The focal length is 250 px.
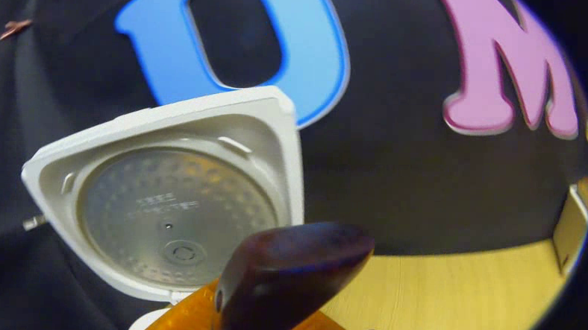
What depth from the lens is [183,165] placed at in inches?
5.71

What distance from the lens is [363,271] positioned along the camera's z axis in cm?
44.9

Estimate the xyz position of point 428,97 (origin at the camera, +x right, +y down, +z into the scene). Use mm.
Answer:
(164, -88, 240)

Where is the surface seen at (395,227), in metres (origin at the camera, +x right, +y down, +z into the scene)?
(0.184, 0.117, 0.379)

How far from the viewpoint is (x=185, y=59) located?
24.9cm

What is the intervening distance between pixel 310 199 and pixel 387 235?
6.73 inches

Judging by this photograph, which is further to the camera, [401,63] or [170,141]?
[401,63]

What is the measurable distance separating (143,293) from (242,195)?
0.629ft

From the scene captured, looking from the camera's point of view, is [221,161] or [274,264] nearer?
[274,264]

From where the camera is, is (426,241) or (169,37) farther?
(426,241)

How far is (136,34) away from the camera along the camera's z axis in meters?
0.22

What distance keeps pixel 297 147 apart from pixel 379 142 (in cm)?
17.6

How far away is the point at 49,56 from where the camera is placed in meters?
0.20

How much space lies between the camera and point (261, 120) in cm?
13.6

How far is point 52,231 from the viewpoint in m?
0.42

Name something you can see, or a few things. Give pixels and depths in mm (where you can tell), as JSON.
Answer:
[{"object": "pale appliance", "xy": [570, 231]}, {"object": "raised lid", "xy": [171, 200], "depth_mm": 157}]

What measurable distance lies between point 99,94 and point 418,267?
27.73 inches

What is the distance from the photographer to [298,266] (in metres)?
0.05
